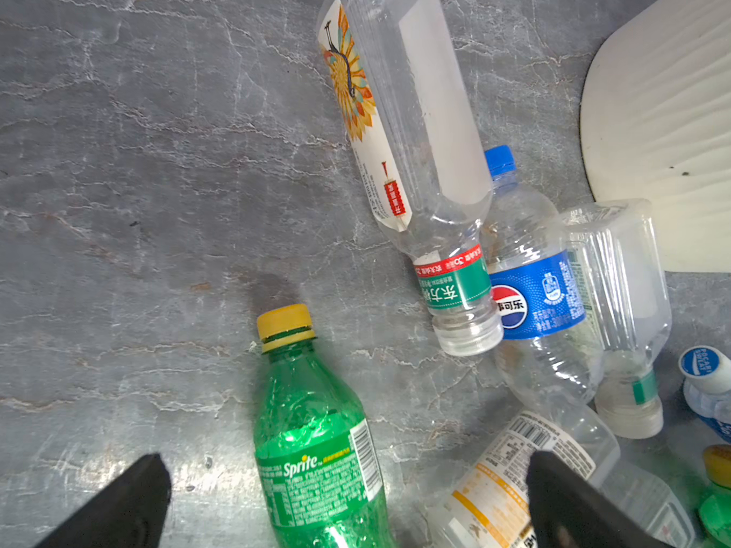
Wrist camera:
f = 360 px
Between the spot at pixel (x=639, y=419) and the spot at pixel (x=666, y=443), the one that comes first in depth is the spot at pixel (x=639, y=419).
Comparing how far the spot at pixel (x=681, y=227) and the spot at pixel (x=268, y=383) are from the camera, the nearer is the spot at pixel (x=268, y=383).
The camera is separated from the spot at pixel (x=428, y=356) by 26 centimetres.
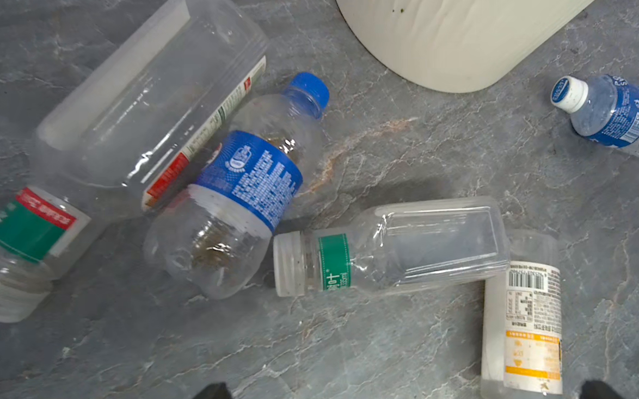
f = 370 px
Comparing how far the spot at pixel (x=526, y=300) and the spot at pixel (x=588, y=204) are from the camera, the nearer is the spot at pixel (x=526, y=300).
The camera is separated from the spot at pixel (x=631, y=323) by 31 centimetres.
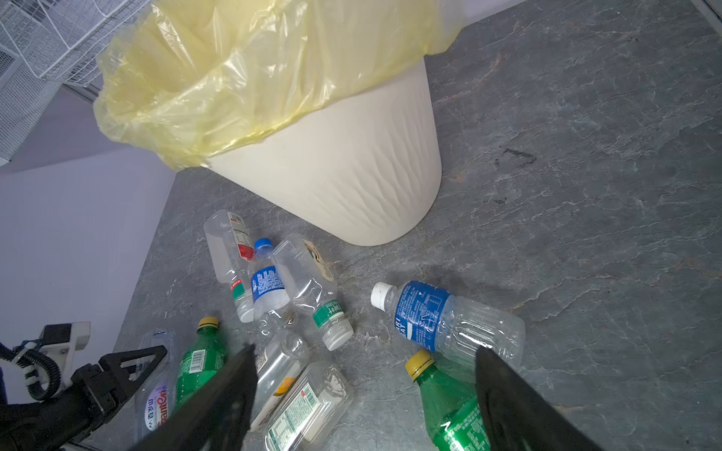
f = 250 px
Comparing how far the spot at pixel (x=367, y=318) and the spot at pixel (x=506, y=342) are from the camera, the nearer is the spot at pixel (x=506, y=342).
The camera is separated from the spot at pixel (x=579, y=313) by 26 centimetres.
